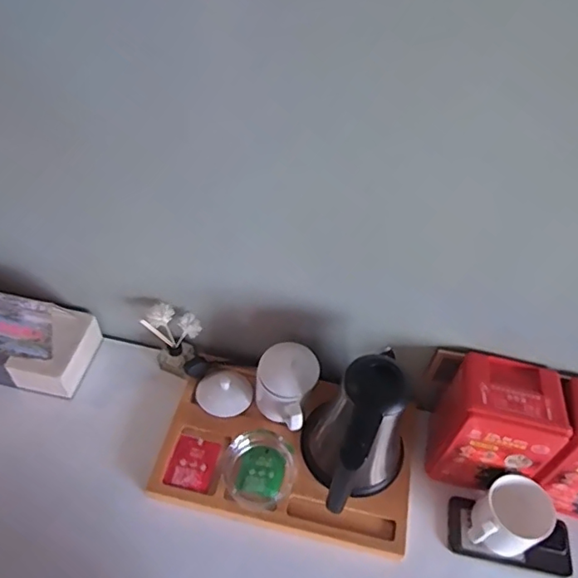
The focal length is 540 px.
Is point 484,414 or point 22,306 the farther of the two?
point 22,306

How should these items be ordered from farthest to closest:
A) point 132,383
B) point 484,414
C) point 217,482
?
1. point 132,383
2. point 217,482
3. point 484,414

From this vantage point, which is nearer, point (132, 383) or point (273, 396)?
point (273, 396)

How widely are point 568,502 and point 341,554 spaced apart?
1.119ft

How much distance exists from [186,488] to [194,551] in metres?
0.143

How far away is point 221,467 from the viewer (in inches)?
31.05

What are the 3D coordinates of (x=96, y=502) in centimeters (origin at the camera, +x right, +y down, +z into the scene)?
(-30.1, 33.5, 85.1)

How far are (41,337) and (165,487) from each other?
0.953 feet

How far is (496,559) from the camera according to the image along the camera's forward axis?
0.767m

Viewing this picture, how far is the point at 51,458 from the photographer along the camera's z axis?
854 millimetres

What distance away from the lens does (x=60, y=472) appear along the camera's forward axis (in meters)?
0.849

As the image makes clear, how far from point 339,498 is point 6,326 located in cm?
54.2

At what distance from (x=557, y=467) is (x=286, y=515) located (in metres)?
0.371

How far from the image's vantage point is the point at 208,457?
0.803 metres

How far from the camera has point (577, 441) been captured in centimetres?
68.5

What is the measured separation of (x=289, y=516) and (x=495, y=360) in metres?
0.358

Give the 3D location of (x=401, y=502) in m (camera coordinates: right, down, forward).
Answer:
(0.164, 0.310, 0.790)

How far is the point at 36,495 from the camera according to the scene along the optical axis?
2.736 feet

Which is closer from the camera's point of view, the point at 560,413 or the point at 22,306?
the point at 560,413

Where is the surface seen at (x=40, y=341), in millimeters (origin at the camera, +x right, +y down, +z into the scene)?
(-374, 79, 817)

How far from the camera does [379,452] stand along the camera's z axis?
744mm

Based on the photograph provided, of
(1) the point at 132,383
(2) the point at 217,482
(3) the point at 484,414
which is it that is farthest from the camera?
(1) the point at 132,383

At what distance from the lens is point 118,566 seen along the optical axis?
0.829 meters
